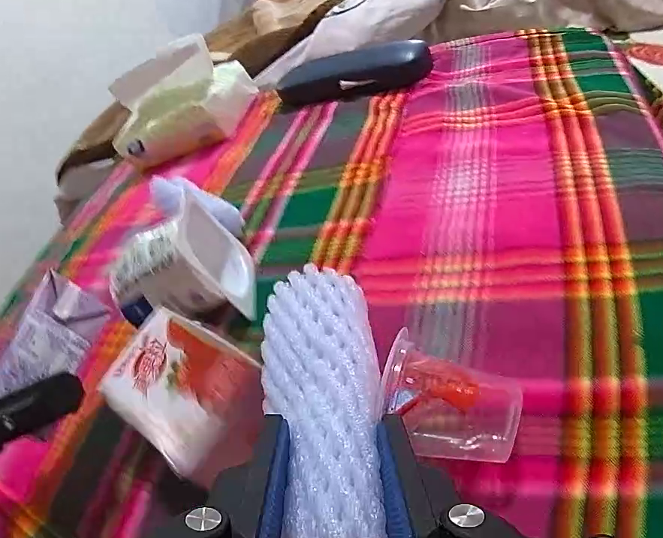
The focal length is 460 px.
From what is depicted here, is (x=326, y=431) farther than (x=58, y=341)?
No

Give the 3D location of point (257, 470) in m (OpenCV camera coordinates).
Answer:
(-0.015, 0.042, 0.089)

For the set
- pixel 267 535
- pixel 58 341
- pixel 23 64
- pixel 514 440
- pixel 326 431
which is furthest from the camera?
pixel 23 64

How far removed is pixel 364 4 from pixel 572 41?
1.129 ft

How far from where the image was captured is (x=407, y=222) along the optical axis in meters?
0.234

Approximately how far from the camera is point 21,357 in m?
0.161

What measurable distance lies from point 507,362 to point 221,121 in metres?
0.354

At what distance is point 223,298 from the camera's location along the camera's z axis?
0.739 ft

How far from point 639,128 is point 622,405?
0.174 metres

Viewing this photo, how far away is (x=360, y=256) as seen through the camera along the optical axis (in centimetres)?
23.1

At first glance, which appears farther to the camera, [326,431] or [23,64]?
[23,64]

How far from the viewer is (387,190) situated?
26.0cm

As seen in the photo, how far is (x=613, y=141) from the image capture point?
215 millimetres

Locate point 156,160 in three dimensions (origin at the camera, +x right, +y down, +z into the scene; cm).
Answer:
(-18.2, -11.7, 45.4)

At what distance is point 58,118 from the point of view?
52.58 inches

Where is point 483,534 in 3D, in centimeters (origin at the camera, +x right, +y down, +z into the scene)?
(2.6, 4.4, 6.6)

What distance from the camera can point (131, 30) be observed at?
157.3 cm

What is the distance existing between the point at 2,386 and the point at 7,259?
1348 mm

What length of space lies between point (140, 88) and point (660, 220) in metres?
0.468

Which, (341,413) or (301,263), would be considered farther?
(301,263)

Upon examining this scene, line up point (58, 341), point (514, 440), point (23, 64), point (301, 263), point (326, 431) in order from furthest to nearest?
point (23, 64)
point (301, 263)
point (58, 341)
point (514, 440)
point (326, 431)

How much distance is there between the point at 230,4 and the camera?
206.7 cm

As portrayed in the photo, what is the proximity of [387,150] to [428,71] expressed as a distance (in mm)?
109
